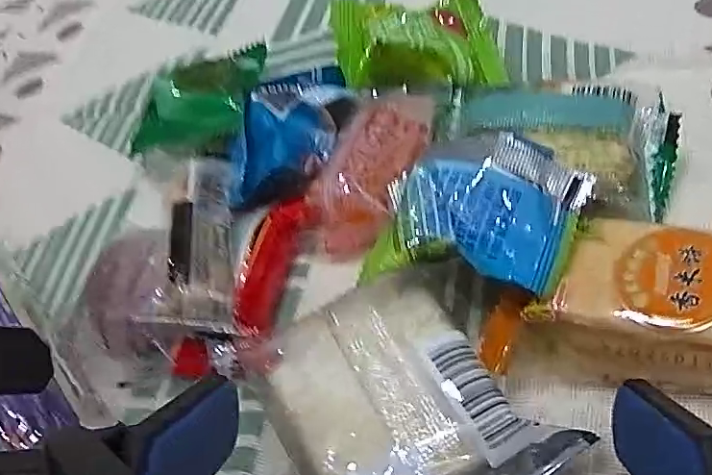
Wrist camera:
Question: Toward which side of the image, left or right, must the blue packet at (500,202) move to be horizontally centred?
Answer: left

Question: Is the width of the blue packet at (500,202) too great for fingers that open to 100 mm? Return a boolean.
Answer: false

